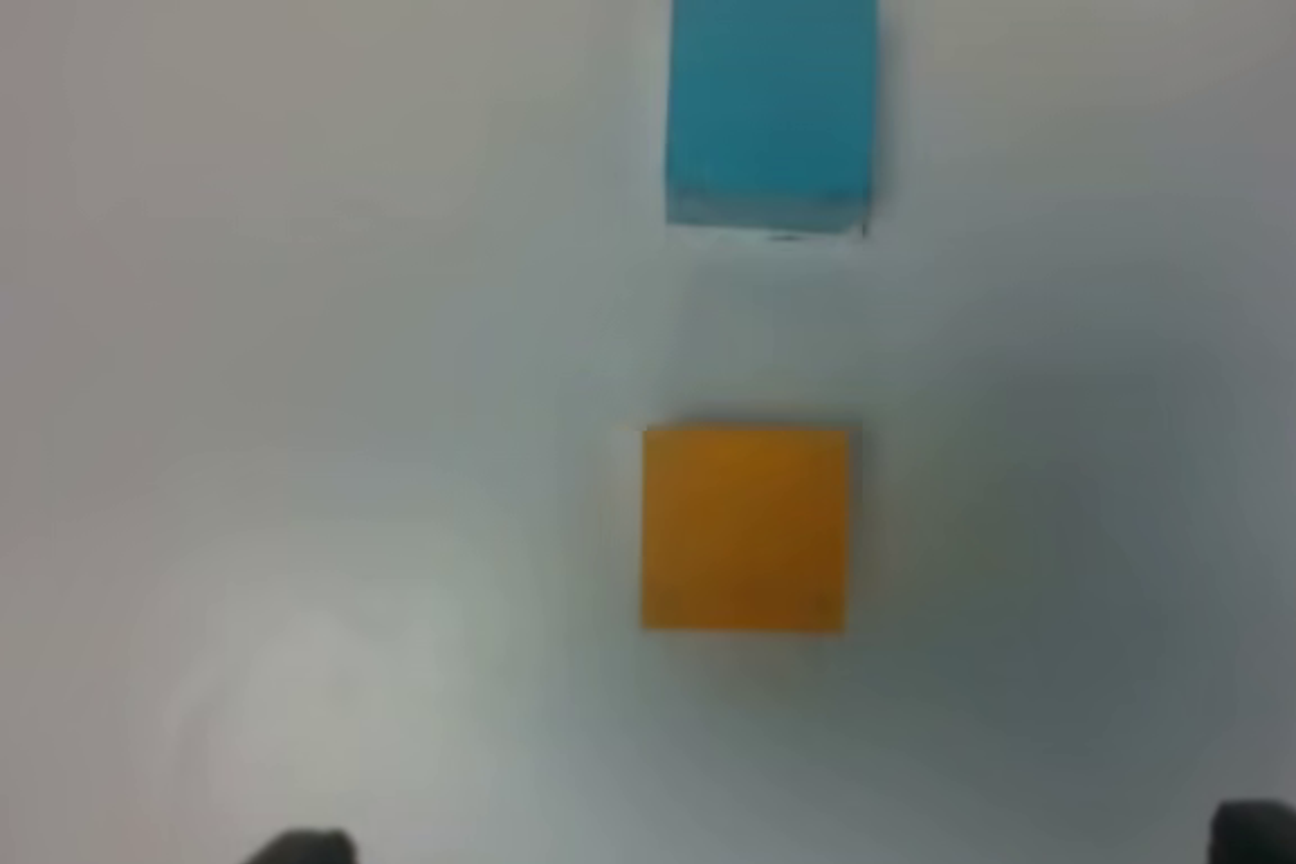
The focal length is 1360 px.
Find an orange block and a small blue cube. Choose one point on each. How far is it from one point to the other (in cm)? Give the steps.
Orange block: at (746, 503), depth ~ 26.5 cm
Small blue cube: at (771, 77), depth ~ 26.8 cm
Offset across the image ~ 8.3 cm
Depth offset = 26.8 - 26.5 = 0.3 cm
Total distance = sqrt(offset across the image**2 + depth offset**2) = sqrt(8.3**2 + 0.3**2) = 8.3 cm
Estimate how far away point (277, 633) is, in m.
0.29
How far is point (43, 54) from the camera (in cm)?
29.6
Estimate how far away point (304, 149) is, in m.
0.30
